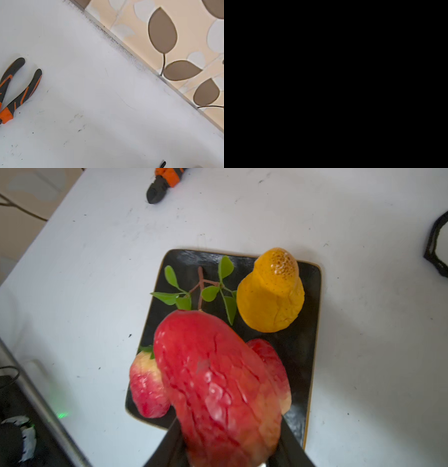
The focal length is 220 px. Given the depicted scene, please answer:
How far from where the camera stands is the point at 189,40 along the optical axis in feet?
1.893

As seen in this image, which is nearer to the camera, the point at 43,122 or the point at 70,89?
the point at 43,122

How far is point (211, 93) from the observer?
0.649 m

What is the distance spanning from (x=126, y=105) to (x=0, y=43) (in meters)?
0.293

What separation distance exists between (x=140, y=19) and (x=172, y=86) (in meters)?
0.214

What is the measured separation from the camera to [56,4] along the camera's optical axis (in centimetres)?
54.8

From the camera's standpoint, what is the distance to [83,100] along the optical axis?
46.2 cm

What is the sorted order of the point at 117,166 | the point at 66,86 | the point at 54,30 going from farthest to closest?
1. the point at 54,30
2. the point at 66,86
3. the point at 117,166

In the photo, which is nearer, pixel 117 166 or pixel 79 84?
pixel 117 166

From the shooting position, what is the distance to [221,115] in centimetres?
68.5

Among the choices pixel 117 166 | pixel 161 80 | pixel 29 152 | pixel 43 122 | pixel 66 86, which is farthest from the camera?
pixel 161 80

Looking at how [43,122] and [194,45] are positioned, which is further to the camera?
[194,45]

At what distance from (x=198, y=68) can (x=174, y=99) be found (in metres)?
0.098

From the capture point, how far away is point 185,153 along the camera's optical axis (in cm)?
55.2

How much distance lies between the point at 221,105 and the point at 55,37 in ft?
1.668

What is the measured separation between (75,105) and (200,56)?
35.4cm

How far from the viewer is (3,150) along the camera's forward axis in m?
0.335

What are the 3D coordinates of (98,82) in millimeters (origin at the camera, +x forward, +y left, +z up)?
(507, 31, 0)

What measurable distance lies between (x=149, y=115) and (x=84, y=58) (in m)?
0.207

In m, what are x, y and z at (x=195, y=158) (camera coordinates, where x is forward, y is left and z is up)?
(0.564, -0.227, -0.189)

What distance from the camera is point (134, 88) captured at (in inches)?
22.11

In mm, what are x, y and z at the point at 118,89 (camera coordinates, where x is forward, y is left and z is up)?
(530, -17, -16)

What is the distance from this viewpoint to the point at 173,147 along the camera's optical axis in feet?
1.764
